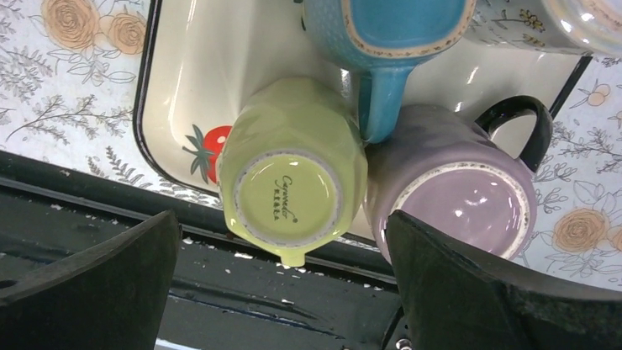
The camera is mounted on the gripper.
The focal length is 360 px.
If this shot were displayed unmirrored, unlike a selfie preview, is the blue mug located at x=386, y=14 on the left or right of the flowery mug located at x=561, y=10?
left
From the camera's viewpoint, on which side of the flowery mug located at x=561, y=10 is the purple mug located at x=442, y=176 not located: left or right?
right
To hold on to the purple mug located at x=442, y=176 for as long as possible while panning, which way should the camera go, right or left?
right
